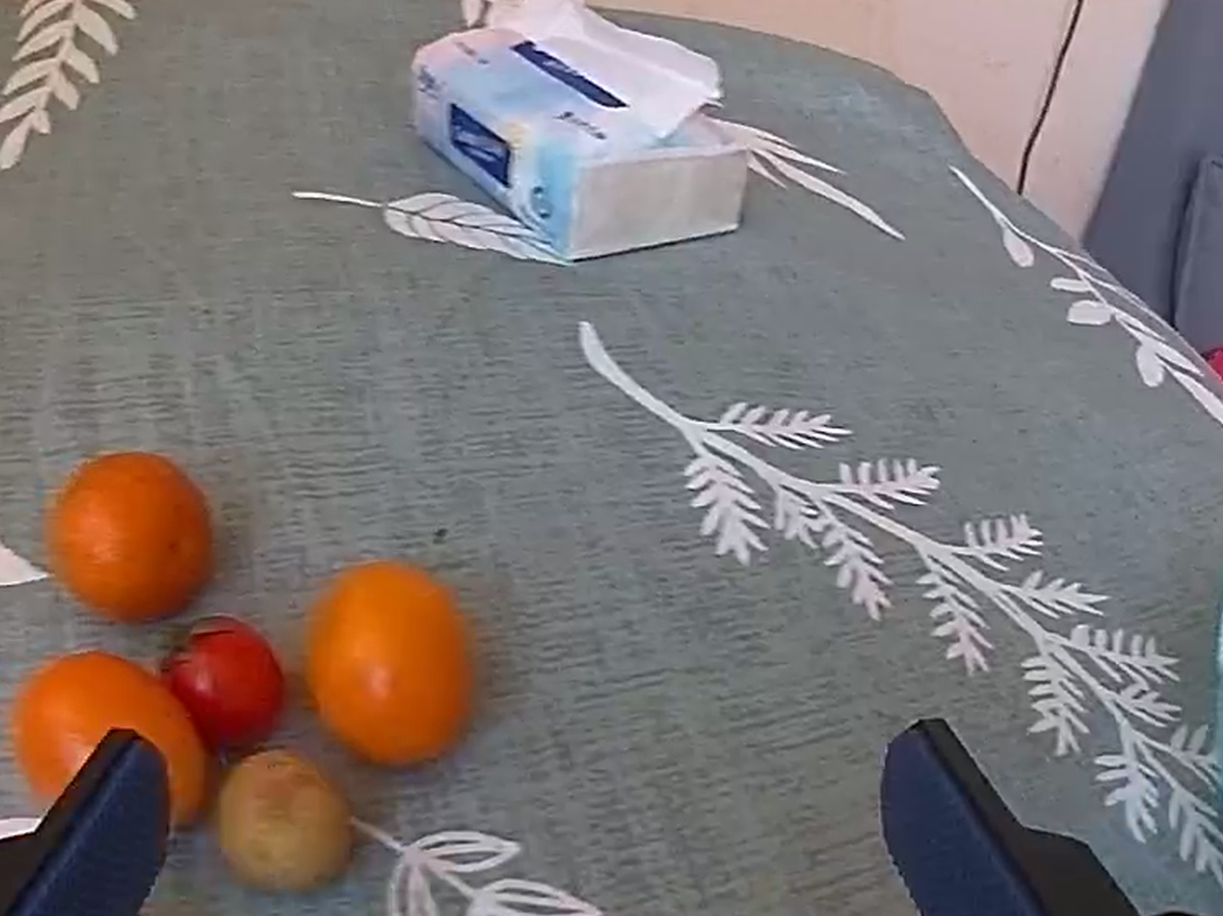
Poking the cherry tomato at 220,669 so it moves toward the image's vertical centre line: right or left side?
Left
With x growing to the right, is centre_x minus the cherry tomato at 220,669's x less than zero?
No
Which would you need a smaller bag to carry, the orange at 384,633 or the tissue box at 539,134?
The orange
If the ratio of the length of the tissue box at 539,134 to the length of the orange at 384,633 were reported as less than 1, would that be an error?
Yes
